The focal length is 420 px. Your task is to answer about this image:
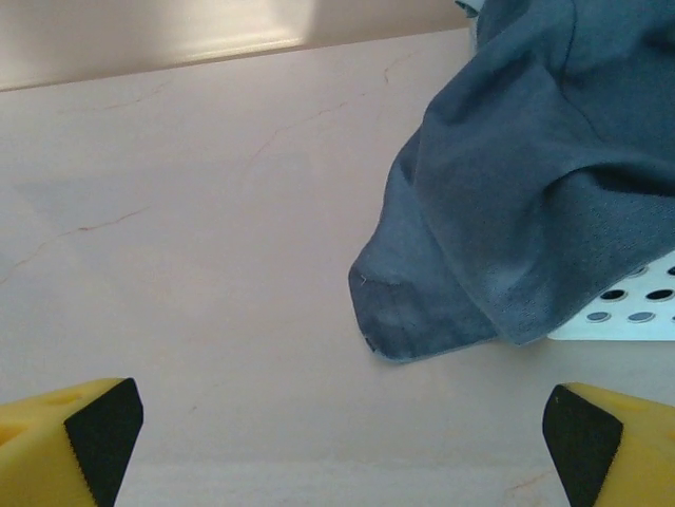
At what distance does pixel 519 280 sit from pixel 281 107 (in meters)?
0.261

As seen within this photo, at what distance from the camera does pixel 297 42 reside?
1.335 ft

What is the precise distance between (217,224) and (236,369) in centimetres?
10.1

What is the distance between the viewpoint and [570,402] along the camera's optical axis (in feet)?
0.277

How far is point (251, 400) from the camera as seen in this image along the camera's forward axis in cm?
17.8

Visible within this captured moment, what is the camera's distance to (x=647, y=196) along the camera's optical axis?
0.108 meters

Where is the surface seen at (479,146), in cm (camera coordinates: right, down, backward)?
(5.0, -3.7, -14.2)

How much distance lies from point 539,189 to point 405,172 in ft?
0.203

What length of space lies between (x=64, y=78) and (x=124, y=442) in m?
0.489

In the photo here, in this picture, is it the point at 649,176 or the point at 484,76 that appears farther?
the point at 484,76

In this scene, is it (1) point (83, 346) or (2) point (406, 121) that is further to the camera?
(2) point (406, 121)

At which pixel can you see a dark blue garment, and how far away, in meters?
(506, 201), 0.131 meters

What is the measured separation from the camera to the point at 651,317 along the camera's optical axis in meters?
0.152

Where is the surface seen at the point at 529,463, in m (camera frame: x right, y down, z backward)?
(0.070, 0.075, -0.147)

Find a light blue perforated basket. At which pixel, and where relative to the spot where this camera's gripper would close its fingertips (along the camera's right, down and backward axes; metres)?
(633, 312), offset (0.107, -0.012, -0.055)

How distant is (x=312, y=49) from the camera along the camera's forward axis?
39.7cm

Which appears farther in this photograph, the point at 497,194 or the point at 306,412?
the point at 306,412

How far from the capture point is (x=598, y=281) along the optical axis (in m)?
0.118

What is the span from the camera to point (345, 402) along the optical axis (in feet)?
0.563
